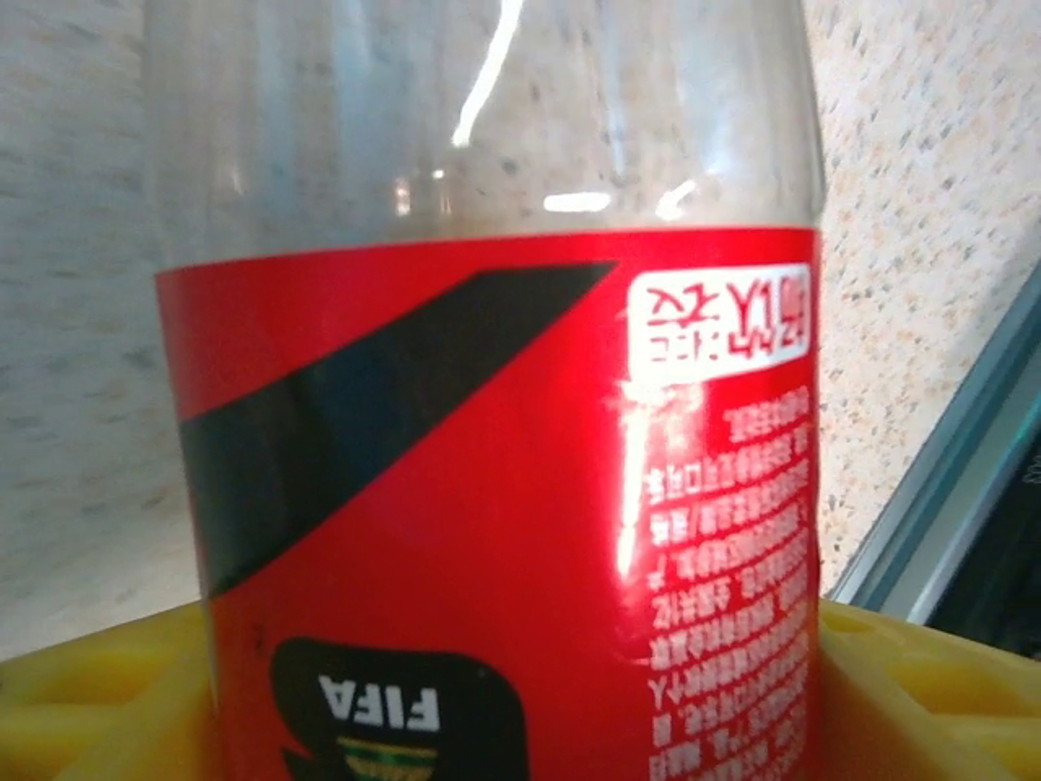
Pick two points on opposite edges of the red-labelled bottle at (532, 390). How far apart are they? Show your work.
True size ~ 6.1 cm
Opposite edges: (173, 390), (815, 390)
Size in the image = 815 - 173 = 642 px
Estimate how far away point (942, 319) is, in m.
0.200
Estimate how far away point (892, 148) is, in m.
0.186
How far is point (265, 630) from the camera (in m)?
0.054
